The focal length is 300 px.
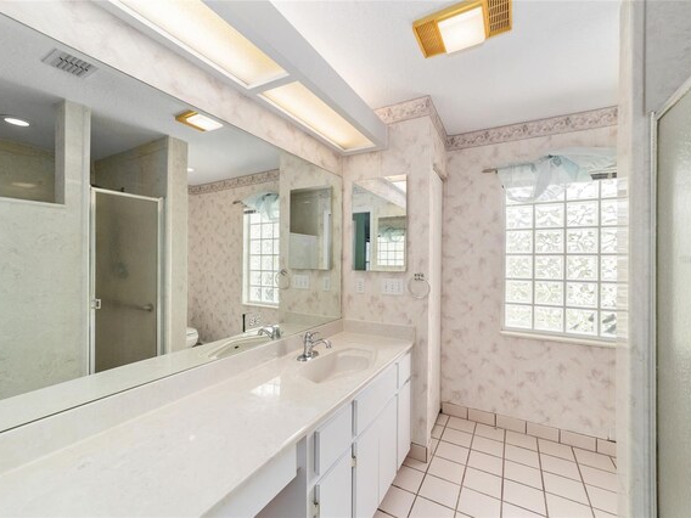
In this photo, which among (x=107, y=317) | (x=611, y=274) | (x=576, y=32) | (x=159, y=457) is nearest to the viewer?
(x=159, y=457)

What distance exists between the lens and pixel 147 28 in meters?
0.99

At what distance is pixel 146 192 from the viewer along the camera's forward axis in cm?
111

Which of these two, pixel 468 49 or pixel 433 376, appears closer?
pixel 468 49

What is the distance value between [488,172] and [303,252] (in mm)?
1802

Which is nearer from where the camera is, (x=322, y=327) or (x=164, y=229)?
(x=164, y=229)

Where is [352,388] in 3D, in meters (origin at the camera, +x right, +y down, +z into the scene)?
(0.03, 0.57, 1.32)

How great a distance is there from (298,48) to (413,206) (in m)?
1.26

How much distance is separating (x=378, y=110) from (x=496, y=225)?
4.59ft

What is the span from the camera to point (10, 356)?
0.78 m

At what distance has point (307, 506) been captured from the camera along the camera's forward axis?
1.05m

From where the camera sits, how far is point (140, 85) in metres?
1.04

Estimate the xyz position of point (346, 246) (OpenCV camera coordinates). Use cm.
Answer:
(0, -10, 241)

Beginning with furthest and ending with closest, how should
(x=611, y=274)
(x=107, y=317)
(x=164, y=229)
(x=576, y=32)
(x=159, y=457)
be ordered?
(x=611, y=274)
(x=576, y=32)
(x=164, y=229)
(x=107, y=317)
(x=159, y=457)

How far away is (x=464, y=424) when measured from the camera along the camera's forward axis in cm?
267

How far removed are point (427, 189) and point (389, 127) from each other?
0.56 metres

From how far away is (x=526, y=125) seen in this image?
2.57 meters

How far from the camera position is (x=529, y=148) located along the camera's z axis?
2.57 meters

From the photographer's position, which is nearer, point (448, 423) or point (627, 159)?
point (627, 159)

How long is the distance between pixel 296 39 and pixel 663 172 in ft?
4.57

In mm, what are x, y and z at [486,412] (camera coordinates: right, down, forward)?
(1225, 1348, 2688)

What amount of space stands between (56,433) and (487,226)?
2.89 metres

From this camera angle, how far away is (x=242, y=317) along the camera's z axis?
60.8 inches
